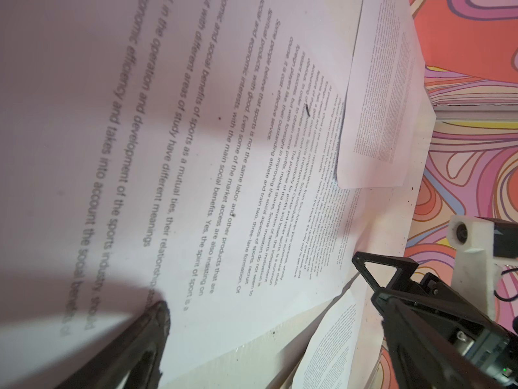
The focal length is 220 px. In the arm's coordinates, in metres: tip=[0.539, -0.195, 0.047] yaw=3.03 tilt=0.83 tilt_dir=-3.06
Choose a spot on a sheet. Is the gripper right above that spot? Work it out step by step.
Sheet: at (385, 89)
Going straight down, the gripper lands at: (222, 278)
Gap right in the picture ≈ 0.231 m
Gap up in the picture ≈ 0.101 m
Picture right, in the arm's axes = (cos(yaw), sin(yaw)) = (cos(3.03), sin(3.03)) = (-0.994, 0.111)
Picture up, in the arm's axes = (-sin(yaw), cos(yaw)) = (-0.111, -0.994)
Move = gap right × picture right + gap up × picture up = 0.231 × (-0.994, 0.111) + 0.101 × (-0.111, -0.994) = (-0.241, -0.075) m
New position = tip + move = (0.539, -0.195) + (-0.241, -0.075) = (0.298, -0.270) m
Length of the move = √((-0.241)² + (-0.075)²) = 0.252 m
Lined up (within 0.02 m)? 0.252 ≥ 0.02, so no
